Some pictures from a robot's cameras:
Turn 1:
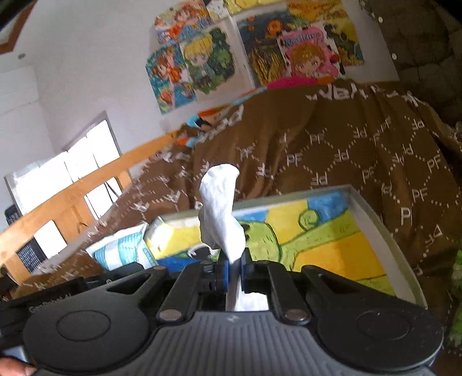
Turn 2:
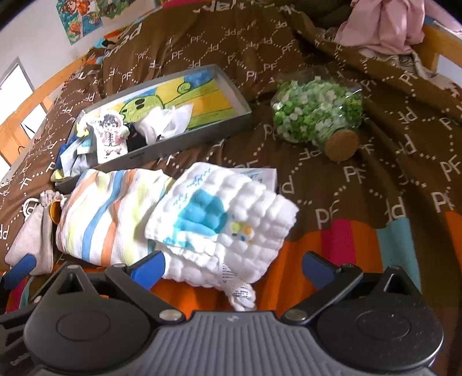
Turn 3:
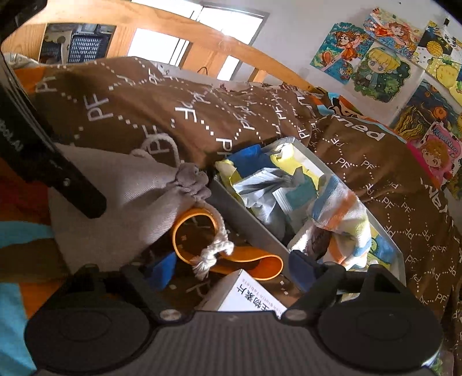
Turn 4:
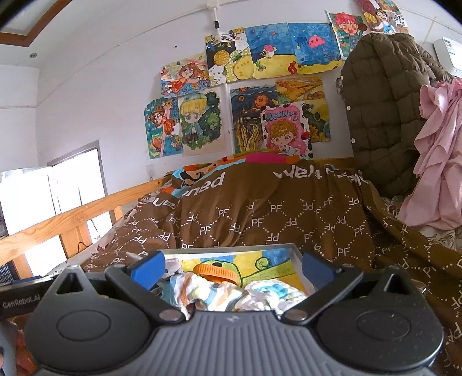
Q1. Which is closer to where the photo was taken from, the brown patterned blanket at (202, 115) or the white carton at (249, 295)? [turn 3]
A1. the white carton

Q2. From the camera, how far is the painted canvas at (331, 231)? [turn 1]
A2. 11.1 inches

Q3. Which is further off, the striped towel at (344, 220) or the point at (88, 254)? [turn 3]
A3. the striped towel at (344, 220)

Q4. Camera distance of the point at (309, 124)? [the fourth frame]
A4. 39.2 inches

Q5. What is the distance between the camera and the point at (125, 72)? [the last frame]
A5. 45.0 inches

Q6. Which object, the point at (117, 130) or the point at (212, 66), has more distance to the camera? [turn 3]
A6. the point at (212, 66)

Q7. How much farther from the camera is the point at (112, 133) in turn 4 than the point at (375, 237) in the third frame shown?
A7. 36.2 inches

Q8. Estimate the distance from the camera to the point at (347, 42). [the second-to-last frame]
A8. 30.4 inches

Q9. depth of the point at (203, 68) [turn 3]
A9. 17.9 inches

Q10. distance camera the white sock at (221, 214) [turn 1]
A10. 4.8 inches

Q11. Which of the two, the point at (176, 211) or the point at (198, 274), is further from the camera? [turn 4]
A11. the point at (176, 211)

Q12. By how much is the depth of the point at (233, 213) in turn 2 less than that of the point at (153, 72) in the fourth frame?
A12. 36.4 inches

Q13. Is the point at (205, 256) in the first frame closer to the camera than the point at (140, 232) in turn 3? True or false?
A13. false

